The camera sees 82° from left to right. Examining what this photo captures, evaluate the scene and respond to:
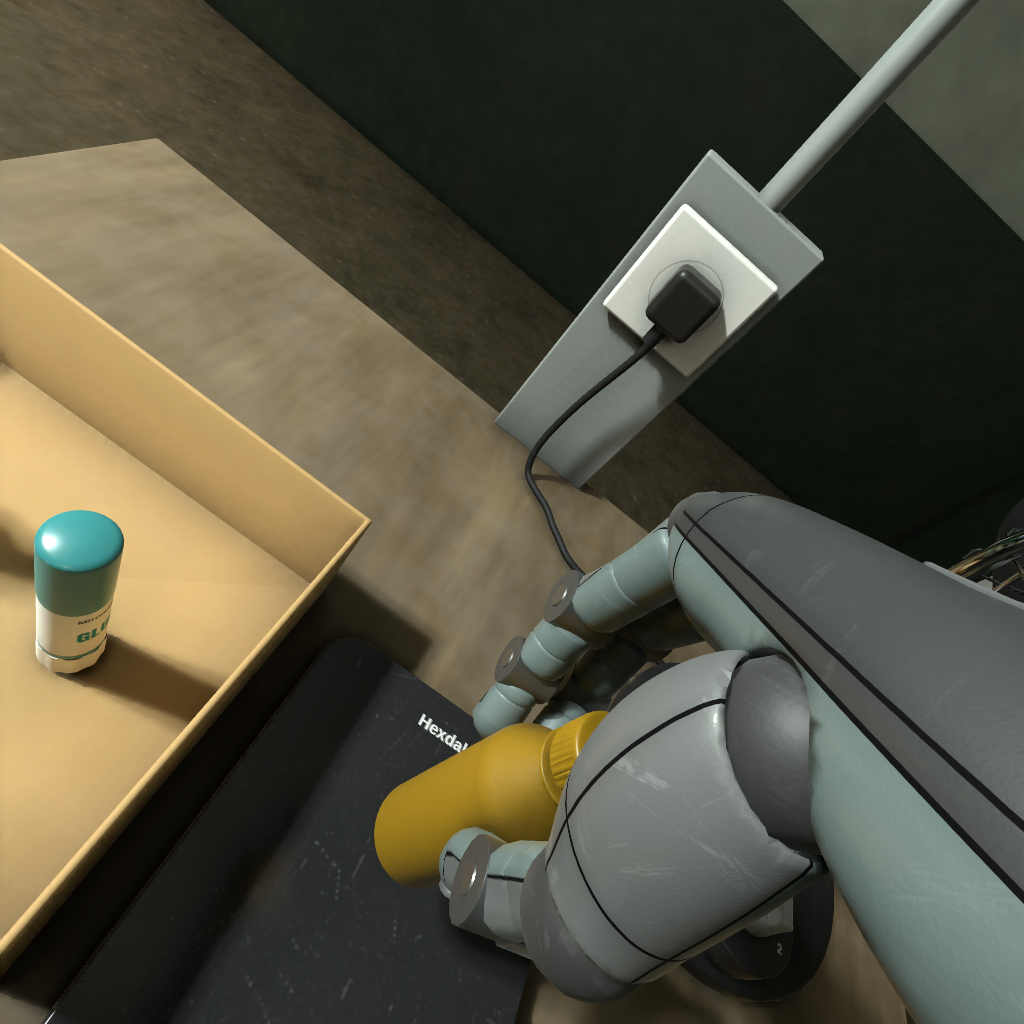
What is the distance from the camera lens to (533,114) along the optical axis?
203.2 centimetres

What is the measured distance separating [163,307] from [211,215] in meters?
0.13

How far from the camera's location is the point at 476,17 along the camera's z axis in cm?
192.5

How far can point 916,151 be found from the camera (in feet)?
5.77

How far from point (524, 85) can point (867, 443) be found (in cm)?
181.8

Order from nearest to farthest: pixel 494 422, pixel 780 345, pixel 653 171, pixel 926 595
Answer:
pixel 926 595 < pixel 494 422 < pixel 653 171 < pixel 780 345

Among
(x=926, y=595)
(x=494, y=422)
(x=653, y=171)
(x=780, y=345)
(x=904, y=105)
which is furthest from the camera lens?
(x=780, y=345)

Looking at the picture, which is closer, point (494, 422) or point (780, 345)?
point (494, 422)

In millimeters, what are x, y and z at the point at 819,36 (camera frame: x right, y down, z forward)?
(880, -1361, 1685)

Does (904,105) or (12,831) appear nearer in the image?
(12,831)

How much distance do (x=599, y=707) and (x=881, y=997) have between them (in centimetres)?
40.8

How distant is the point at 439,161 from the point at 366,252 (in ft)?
2.19

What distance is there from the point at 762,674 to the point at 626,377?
40.5 cm

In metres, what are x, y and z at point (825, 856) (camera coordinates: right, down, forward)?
(0.036, 0.040, 0.068)

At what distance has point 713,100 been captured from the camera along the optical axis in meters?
1.85

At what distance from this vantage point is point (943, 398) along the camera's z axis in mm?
2125

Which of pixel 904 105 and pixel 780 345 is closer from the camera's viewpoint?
pixel 904 105

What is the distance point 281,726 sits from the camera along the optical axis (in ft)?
0.92

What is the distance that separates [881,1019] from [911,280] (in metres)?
2.19

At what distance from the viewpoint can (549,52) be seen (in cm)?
191.5

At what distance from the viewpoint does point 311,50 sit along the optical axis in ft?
7.05

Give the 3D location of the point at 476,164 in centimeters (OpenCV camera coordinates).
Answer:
(-13.2, -129.1, 218.8)

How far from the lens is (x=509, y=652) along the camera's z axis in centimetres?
19.7
